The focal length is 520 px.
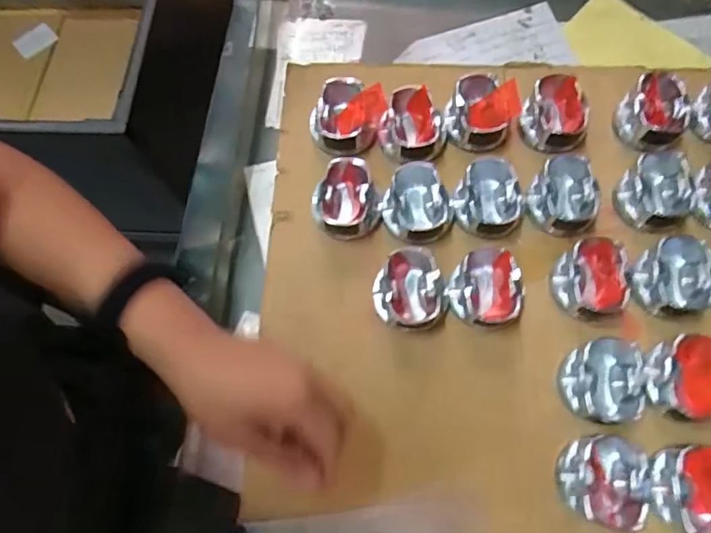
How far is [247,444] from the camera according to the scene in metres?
0.33

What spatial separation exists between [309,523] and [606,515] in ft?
0.81

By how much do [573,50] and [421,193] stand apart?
27.1cm

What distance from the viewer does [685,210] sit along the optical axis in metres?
0.49

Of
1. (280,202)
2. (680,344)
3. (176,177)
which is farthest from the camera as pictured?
(176,177)

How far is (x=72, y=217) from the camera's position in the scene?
1.142 ft

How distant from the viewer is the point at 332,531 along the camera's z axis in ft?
1.42

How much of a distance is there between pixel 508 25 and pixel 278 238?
381 millimetres

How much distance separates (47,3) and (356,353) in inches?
61.46

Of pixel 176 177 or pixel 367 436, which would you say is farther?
pixel 176 177

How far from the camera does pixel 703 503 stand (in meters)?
0.42

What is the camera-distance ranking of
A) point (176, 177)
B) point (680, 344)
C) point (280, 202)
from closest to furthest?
point (680, 344), point (280, 202), point (176, 177)

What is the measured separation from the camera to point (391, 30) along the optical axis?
63.9 centimetres

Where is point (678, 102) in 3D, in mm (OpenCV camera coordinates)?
(327, -166, 524)

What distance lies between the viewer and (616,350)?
463mm

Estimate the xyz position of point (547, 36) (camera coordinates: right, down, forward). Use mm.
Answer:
(230, -275, 621)

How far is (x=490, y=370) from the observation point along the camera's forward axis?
49.7 centimetres

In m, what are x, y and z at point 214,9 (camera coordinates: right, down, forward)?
(-0.381, -0.692, 1.398)

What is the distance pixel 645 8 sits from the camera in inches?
24.16

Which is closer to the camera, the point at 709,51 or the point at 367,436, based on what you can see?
the point at 367,436

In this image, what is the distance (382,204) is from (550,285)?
0.591ft

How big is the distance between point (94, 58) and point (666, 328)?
5.621ft
